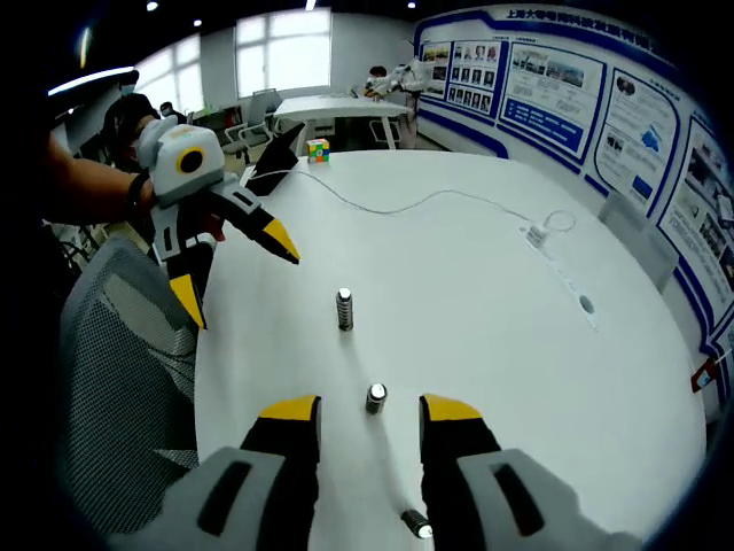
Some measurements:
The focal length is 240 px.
Operator: What distance separates the spot at pixel (431, 138) from the spot at pixel (403, 116) (mm)? Number only.
Robot: 1649
Operator: What distance separates the spot at pixel (430, 264) from the spot at pixel (553, 255) (mm)? Number only.
Robot: 290
Operator: What distance separates the spot at pixel (415, 184) from the spot at pixel (499, 375) (mm)? Number only.
Robot: 452
Operator: What is the depth value of the spot at pixel (415, 184) (mm)? Number only.
Robot: 529
Operator: How far is the spot at pixel (431, 138) from me, looking through this camera (mm)? Number only.
Robot: 3414
Operator: Report the depth value at the spot at pixel (403, 116). Report lengths in mm. Number only.
Robot: 2067
Operator: the camera and the spot at pixel (430, 264) more than 200 millimetres apart? Return a boolean.
Robot: true
Operator: Where along the depth axis is the spot at pixel (499, 375), counting from the camera (mm)? Number only.
Robot: 230
